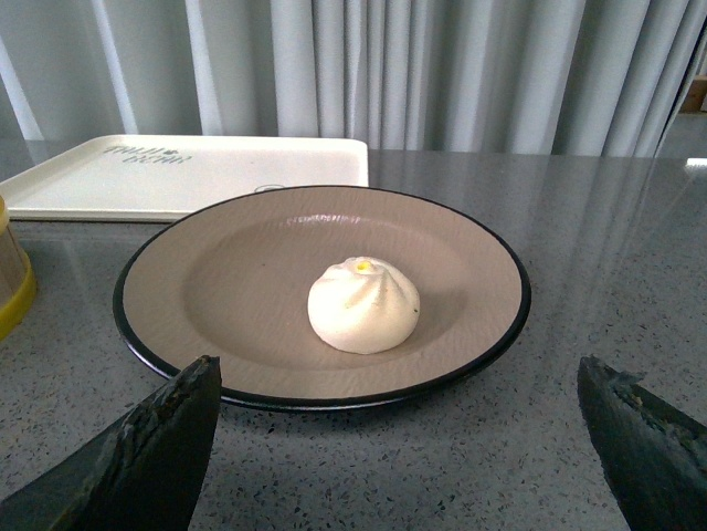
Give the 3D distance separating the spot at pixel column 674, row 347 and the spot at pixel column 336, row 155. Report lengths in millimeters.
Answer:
442mm
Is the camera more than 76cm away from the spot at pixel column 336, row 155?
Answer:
No
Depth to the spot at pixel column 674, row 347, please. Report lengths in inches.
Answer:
10.4in
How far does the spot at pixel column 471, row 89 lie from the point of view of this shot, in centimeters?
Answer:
59.9cm
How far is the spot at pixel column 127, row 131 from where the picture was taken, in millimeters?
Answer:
651mm
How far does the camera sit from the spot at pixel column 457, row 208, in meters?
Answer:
0.456m
